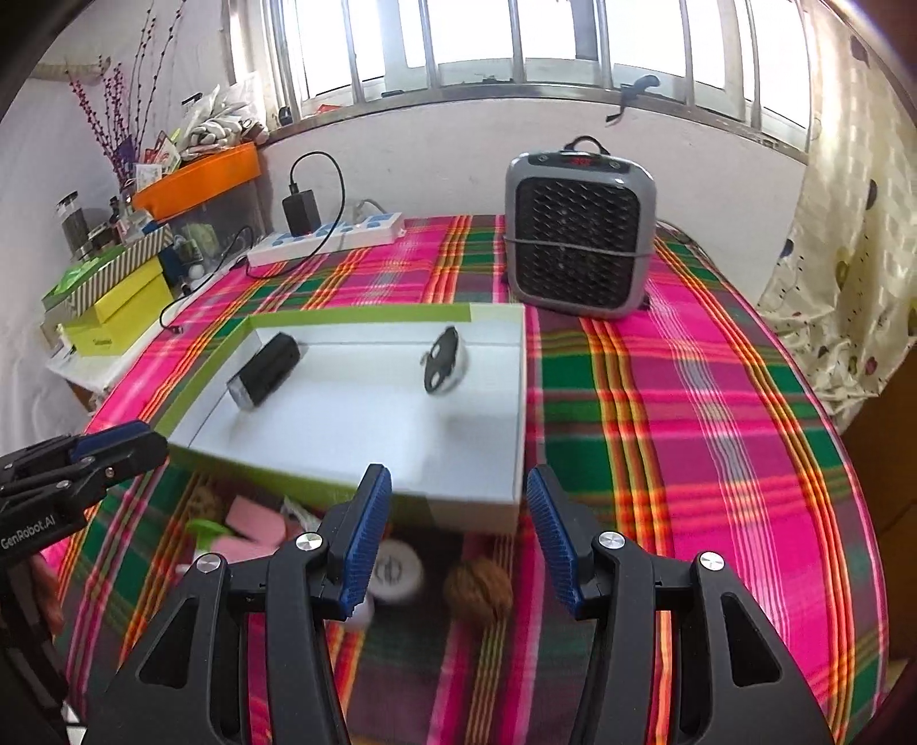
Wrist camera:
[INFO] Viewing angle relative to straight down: 49°
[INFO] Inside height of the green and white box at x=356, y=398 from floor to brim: 1.4 inches
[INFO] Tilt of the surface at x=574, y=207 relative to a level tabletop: 89°
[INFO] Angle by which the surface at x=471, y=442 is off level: 1°
